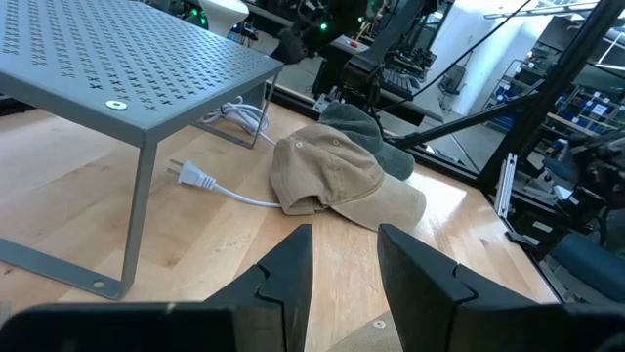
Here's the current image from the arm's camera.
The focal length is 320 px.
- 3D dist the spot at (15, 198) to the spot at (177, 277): 15.0 cm
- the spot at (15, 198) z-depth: 25.8 cm
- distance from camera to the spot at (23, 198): 26.2 cm
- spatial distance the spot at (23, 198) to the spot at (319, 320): 26.9 cm
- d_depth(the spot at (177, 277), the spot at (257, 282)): 18.8 cm
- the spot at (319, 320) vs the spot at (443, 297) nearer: the spot at (443, 297)
